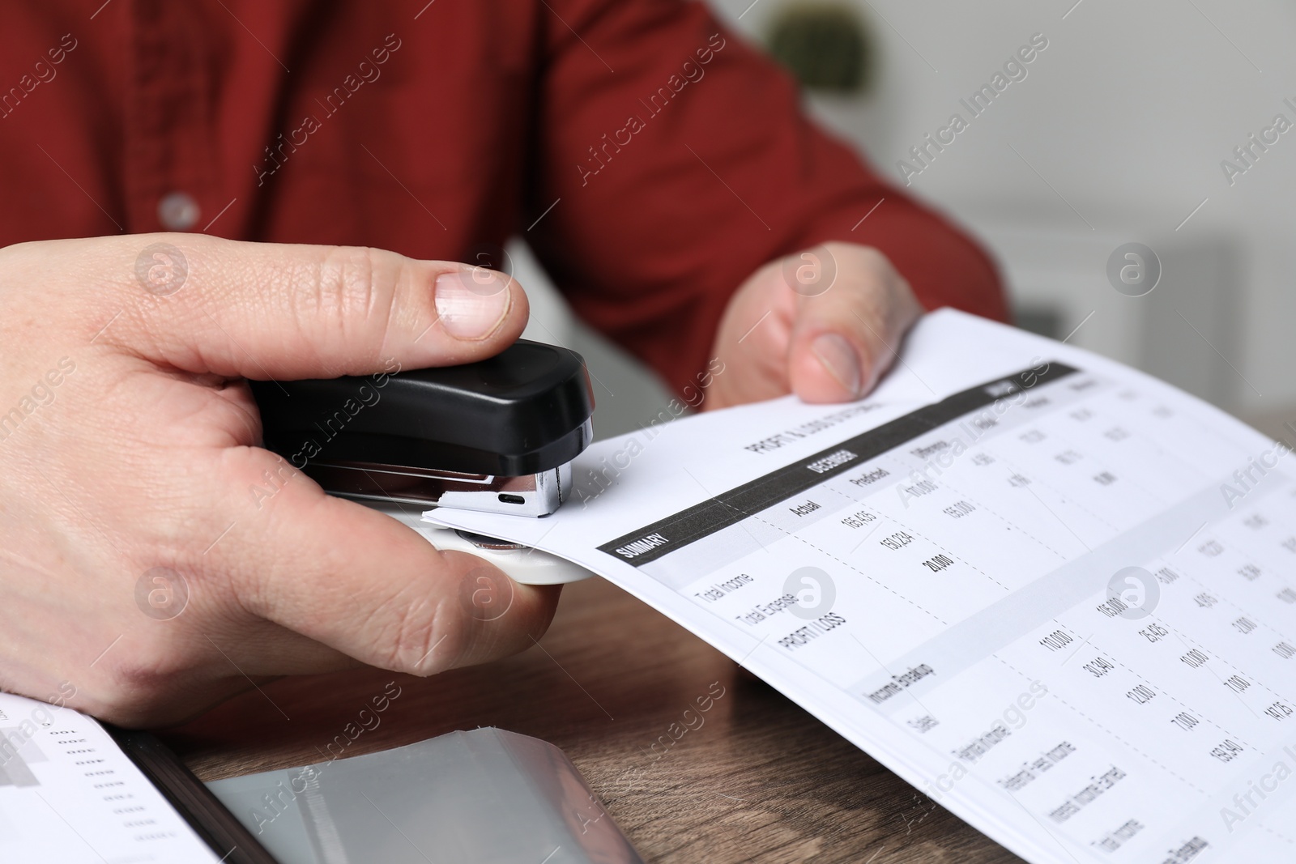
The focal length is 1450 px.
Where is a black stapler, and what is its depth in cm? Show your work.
Position in the image: (446, 443)
Edge pixels: (262, 423), (583, 449)
Apparent span = √((583 - 262)² + (449 - 423)²) = 322 px
Physical span ≈ 6.2 cm
Distance from the camera = focal length × physical span / apparent span = 1450 × 6.2 / 322 = 27.9 cm
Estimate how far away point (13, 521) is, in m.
0.277
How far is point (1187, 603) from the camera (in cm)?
29.4
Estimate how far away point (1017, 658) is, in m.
0.265
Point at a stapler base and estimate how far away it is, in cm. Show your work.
Position in the image: (489, 548)
Edge pixels: (360, 501), (587, 576)
Apparent span = √((587 - 360)² + (576 - 501)²) = 239 px
Physical span ≈ 4.6 cm
Distance from the camera = focal length × physical span / apparent span = 1450 × 4.6 / 239 = 27.9 cm
